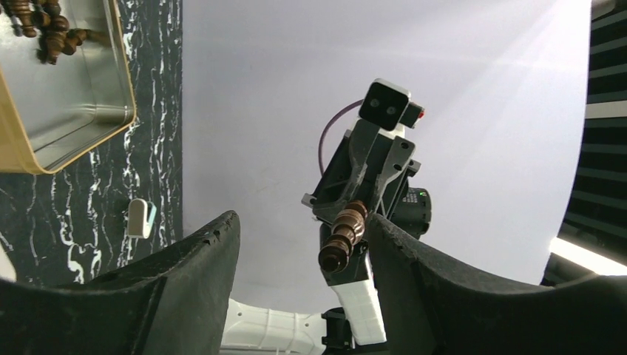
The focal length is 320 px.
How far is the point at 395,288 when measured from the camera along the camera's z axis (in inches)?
3.94

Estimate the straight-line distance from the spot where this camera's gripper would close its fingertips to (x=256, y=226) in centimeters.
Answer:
69.3

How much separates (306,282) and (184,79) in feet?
1.958

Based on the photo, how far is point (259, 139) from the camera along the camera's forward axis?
0.788 metres

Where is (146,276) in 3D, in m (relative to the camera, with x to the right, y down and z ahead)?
(-0.037, 0.022, 0.073)

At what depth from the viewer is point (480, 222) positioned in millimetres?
822

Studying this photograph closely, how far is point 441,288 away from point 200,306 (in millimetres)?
66

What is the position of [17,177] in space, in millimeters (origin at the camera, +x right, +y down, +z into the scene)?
(-284, -3, 309)

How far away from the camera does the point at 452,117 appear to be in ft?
2.561

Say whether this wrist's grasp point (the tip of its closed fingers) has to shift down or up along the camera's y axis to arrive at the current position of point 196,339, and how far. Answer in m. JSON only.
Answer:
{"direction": "down", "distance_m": 0.027}

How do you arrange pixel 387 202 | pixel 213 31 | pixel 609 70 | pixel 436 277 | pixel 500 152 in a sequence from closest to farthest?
pixel 436 277
pixel 387 202
pixel 213 31
pixel 500 152
pixel 609 70

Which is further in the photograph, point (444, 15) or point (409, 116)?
point (444, 15)

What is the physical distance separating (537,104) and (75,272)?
98.5cm

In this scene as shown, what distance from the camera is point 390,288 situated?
105 mm

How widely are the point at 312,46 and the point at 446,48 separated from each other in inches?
12.69

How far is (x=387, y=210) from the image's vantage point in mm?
284

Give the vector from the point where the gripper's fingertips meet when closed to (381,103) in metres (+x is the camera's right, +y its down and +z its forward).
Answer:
(0.076, -0.095, 0.171)

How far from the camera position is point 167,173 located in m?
0.678

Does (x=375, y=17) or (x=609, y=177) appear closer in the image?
(x=375, y=17)

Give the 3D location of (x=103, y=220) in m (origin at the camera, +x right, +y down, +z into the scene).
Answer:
(-0.293, 0.058, 0.455)

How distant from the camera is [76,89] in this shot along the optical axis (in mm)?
382

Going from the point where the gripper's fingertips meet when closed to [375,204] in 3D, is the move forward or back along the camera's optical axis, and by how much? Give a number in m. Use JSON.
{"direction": "forward", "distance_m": 0.058}

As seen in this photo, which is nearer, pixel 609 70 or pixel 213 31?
pixel 213 31

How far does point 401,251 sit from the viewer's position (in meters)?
0.095

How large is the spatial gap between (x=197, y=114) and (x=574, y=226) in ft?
7.891

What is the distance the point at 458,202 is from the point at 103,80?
0.786 m

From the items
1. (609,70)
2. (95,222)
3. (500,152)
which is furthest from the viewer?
(609,70)
